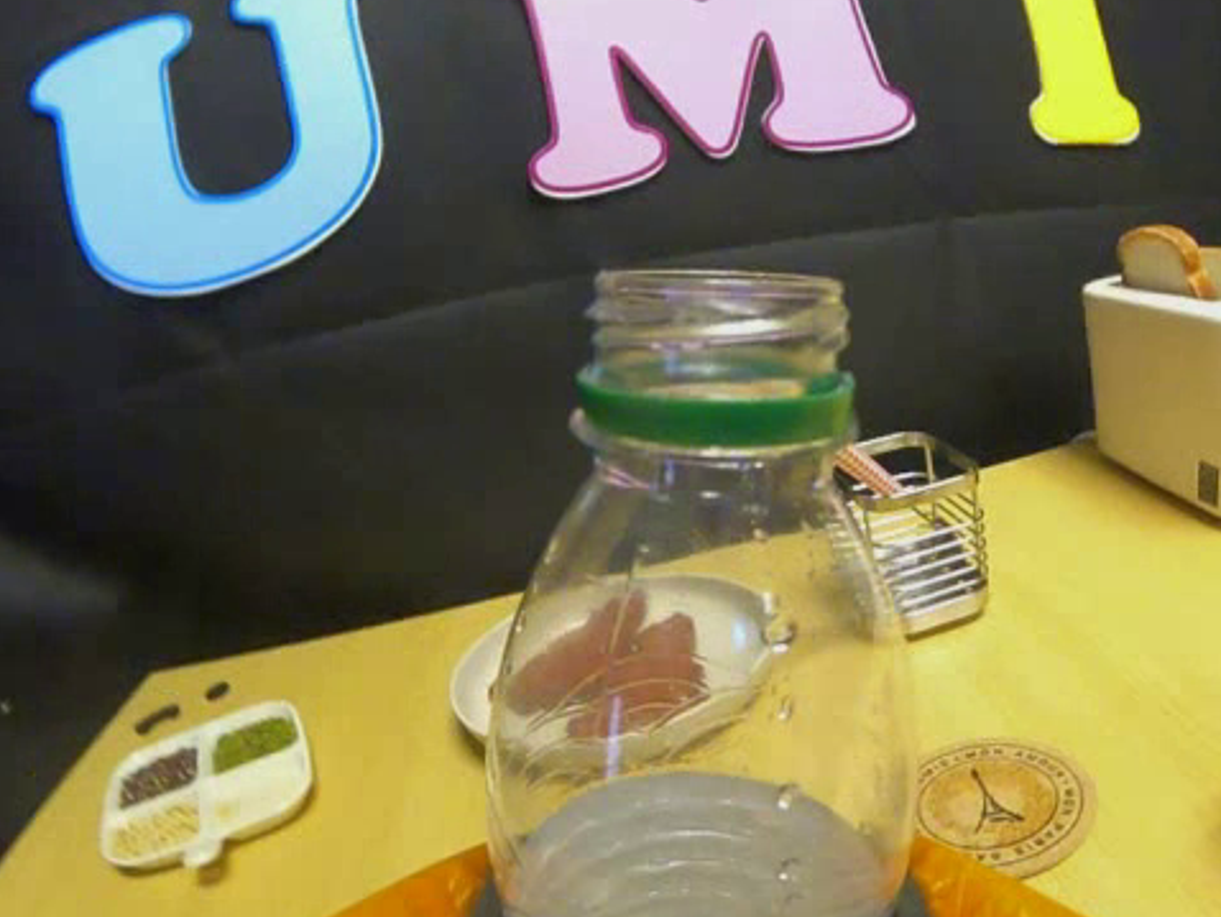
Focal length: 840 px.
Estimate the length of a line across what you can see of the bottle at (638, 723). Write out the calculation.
Actual span ≈ 5.2 cm
Endpoints: (488, 730), (907, 711)
Span in the image = √((907 − 488)² + (730 − 711)²) = 419 px
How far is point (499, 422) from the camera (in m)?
0.647
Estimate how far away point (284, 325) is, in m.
0.578
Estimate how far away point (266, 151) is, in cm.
52.9
